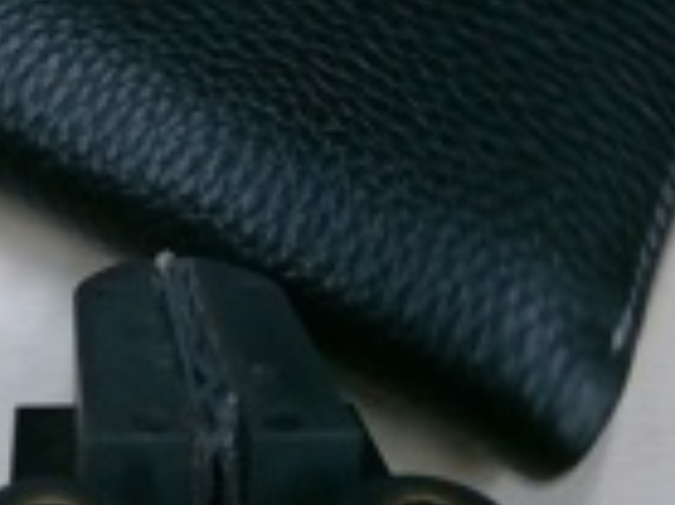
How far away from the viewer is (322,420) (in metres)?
0.074

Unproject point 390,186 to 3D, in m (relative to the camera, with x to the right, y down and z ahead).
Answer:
(0.005, -0.007, 0.113)

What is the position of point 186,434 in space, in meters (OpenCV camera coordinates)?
(-0.010, 0.013, 0.072)

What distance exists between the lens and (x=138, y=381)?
0.255 feet

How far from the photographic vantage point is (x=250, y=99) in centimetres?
11.3

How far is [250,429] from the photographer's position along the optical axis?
0.072m

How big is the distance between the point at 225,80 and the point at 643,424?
59 mm

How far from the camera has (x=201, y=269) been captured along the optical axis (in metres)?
0.095

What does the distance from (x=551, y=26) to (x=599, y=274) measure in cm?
2.9

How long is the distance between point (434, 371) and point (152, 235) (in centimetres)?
3.2

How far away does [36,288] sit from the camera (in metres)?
0.116

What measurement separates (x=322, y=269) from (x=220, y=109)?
0.020 m

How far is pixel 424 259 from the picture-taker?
11.1 centimetres

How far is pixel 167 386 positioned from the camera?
7.8 cm

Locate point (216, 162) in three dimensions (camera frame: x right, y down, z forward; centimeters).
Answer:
(-1.3, -0.9, 11.0)

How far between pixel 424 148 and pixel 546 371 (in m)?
0.026

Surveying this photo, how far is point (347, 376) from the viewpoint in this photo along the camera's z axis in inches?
4.33

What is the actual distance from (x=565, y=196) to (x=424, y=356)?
0.023 m
